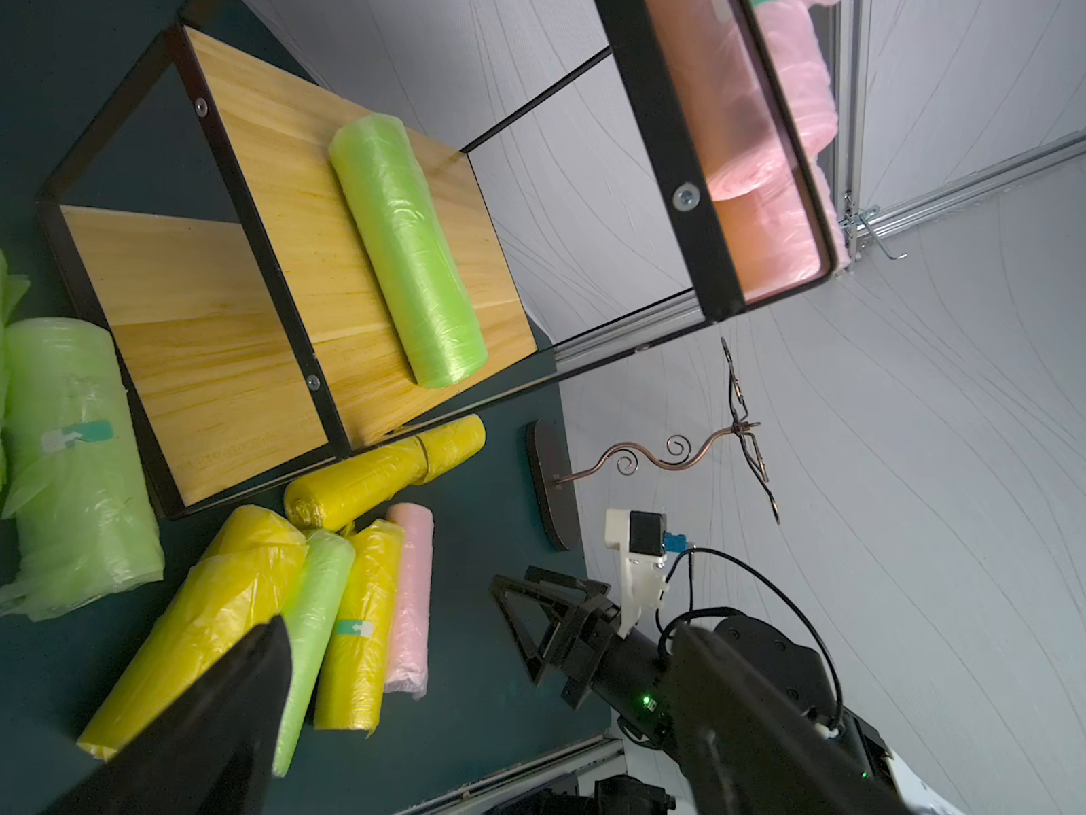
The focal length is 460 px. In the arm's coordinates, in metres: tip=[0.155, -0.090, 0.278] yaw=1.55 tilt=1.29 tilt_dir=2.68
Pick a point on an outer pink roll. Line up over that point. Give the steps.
Outer pink roll: pixel (409, 671)
Going straight down, the gripper lands at: (25, 688)
Gap right in the picture ≈ 0.229 m
Gap up in the picture ≈ 0.017 m
Picture right, in the arm's axes = (cos(yaw), sin(yaw)) = (cos(1.55), sin(1.55)) = (0.021, 1.000)
Picture up, in the arm's axes = (-sin(yaw), cos(yaw)) = (-1.000, 0.021)
Move = gap right · picture right + gap up · picture up = 0.229 · (0.021, 1.000) + 0.017 · (-1.000, 0.021) = (-0.012, 0.229) m
Goal = tip + move = (0.155, -0.090) + (-0.012, 0.229) = (0.143, 0.139) m
Distance to move = √((-0.012)² + 0.229²) = 0.229 m
Lined up before the move (within 0.02 m)? 0.229 ≥ 0.02, so no
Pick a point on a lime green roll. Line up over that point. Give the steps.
Lime green roll: pixel (387, 193)
Going straight down, the gripper lands at: (25, 688)
Gap right in the picture ≈ 0.007 m
Gap up in the picture ≈ 0.210 m
Picture right, in the arm's axes = (cos(yaw), sin(yaw)) = (cos(1.55), sin(1.55)) = (0.021, 1.000)
Picture up, in the arm's axes = (-sin(yaw), cos(yaw)) = (-1.000, 0.021)
Move = gap right · picture right + gap up · picture up = 0.007 · (0.021, 1.000) + 0.210 · (-1.000, 0.021) = (-0.210, 0.011) m
Goal = tip + move = (0.155, -0.090) + (-0.210, 0.011) = (-0.055, -0.079) m
Distance to move = √((-0.210)² + 0.011²) = 0.210 m
Lined up before the move (within 0.02 m)? 0.210 ≥ 0.02, so no
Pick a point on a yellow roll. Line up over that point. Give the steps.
Yellow roll: pixel (350, 686)
Going straight down, the gripper lands at: (25, 688)
Gap right in the picture ≈ 0.175 m
Gap up in the picture ≈ 0.006 m
Picture right, in the arm's axes = (cos(yaw), sin(yaw)) = (cos(1.55), sin(1.55)) = (0.021, 1.000)
Picture up, in the arm's axes = (-sin(yaw), cos(yaw)) = (-1.000, 0.021)
Move = gap right · picture right + gap up · picture up = 0.175 · (0.021, 1.000) + 0.006 · (-1.000, 0.021) = (-0.002, 0.175) m
Goal = tip + move = (0.155, -0.090) + (-0.002, 0.175) = (0.153, 0.085) m
Distance to move = √((-0.002)² + 0.175²) = 0.175 m
Lined up before the move (within 0.02 m)? 0.175 ≥ 0.02, so no
